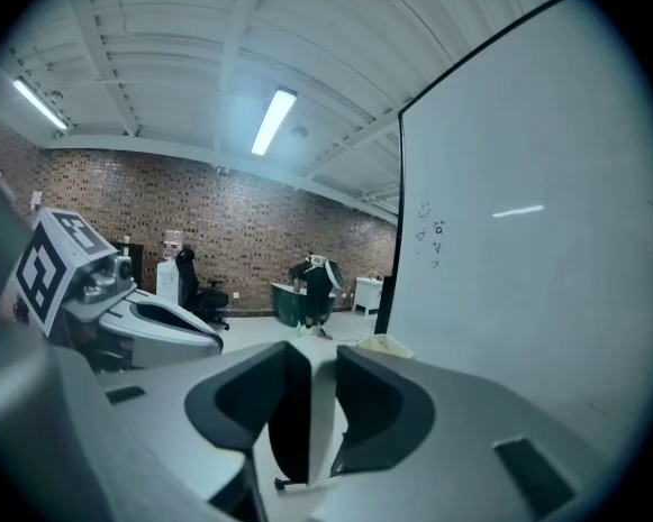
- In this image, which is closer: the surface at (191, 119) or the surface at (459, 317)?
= surface at (459, 317)
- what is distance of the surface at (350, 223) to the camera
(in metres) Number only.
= 3.80
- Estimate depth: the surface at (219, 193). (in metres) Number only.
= 2.28
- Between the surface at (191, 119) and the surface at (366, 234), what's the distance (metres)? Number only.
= 4.07
